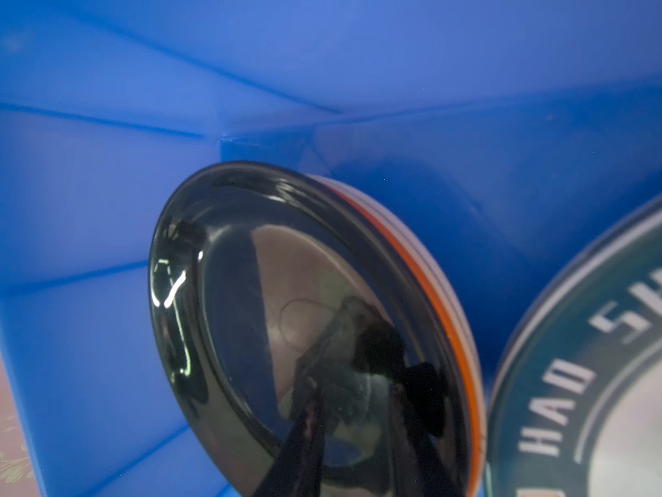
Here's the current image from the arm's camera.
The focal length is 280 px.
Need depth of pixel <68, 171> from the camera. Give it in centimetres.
12.0 centimetres
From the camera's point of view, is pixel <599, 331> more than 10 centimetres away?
nope
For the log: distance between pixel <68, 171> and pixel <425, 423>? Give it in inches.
6.2 inches
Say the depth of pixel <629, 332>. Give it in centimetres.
6.1 centimetres
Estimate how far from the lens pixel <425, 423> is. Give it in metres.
0.079 metres
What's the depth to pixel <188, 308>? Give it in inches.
5.3 inches
